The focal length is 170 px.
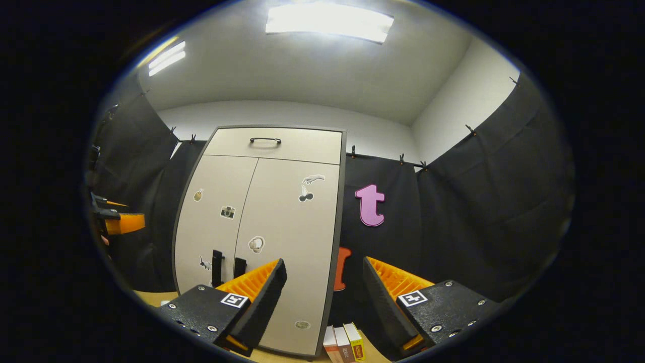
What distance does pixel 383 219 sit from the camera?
3.151ft

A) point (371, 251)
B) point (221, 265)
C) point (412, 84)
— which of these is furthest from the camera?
point (412, 84)

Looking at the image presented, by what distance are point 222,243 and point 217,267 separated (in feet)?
0.30

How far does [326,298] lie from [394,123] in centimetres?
260.5

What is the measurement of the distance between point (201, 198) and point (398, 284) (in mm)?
575

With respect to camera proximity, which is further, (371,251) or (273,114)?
(273,114)

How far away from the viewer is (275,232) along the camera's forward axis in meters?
0.42

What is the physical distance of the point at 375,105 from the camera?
2.04 meters

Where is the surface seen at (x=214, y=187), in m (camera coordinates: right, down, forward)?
(-0.362, 0.009, 0.452)

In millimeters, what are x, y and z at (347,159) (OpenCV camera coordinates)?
(175, -219, 1159)

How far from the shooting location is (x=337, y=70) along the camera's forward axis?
1529mm

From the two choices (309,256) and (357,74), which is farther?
(357,74)

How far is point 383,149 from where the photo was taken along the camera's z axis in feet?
6.14

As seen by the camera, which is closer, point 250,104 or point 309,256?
point 309,256

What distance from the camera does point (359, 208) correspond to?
3.236 ft

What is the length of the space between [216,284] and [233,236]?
185 mm

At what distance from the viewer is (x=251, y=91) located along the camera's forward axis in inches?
73.54

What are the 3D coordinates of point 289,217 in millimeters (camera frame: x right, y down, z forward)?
(-96, 102, 438)

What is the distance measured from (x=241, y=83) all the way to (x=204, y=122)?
82.8cm

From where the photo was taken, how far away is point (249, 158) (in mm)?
514

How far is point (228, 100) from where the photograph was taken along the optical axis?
197.1 cm

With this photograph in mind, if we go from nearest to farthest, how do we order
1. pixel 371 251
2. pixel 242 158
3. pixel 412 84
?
pixel 242 158 → pixel 371 251 → pixel 412 84

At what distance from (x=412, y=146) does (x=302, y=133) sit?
6.497 ft
